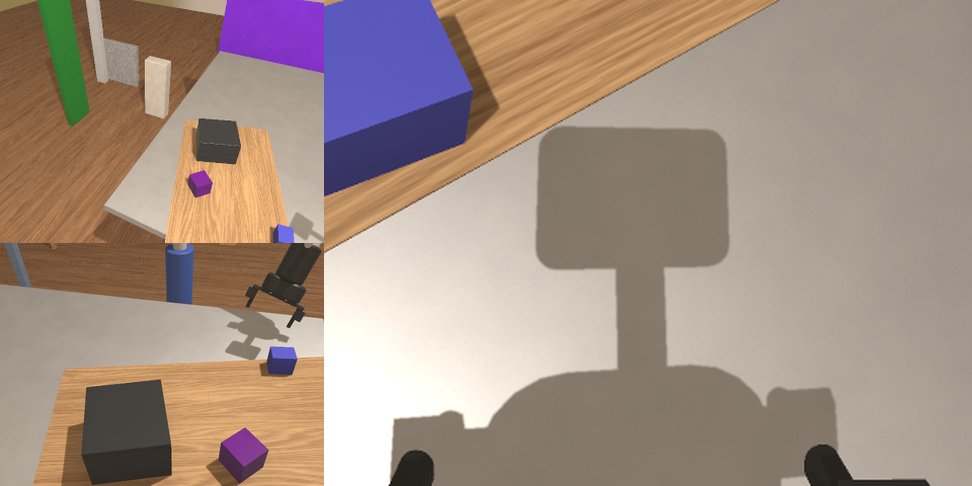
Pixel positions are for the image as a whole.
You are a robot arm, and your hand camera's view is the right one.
* **sideways alignment to the block:** Left: 6.2cm
* **TCP to the block along tool axis:** 2.9cm
